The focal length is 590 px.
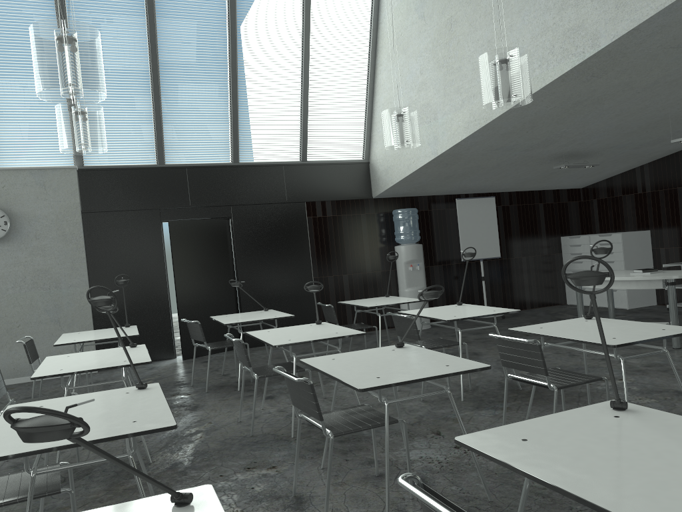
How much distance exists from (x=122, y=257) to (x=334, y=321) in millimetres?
3084

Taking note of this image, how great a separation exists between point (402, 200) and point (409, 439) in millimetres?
5594

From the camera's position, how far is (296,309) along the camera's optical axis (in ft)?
27.6

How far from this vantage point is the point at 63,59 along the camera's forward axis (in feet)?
10.4

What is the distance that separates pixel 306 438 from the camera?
4070mm

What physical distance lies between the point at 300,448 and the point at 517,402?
1740mm

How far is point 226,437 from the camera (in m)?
4.23

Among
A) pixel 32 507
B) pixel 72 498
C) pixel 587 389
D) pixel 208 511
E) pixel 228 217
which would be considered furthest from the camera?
pixel 228 217

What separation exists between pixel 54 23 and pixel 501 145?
5.18 meters

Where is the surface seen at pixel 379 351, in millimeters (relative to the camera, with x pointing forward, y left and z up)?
(3501, -231, -563)

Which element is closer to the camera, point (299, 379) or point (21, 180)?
point (299, 379)

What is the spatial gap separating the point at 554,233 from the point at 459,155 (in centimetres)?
374

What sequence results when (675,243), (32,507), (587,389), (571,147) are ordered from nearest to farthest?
(32,507), (587,389), (571,147), (675,243)

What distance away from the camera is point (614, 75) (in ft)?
17.4

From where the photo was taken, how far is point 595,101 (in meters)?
5.94

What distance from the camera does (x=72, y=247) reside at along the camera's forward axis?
7167 millimetres

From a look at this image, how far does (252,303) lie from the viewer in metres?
8.19

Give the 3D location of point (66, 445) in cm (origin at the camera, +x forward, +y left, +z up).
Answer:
(213, 99, -68)

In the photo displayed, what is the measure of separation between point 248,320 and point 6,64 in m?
4.25

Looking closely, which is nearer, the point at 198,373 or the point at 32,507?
the point at 32,507

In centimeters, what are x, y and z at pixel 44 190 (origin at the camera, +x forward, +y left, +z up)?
(708, 355, 79)

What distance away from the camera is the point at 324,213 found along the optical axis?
8584 millimetres

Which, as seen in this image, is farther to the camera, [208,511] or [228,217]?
[228,217]
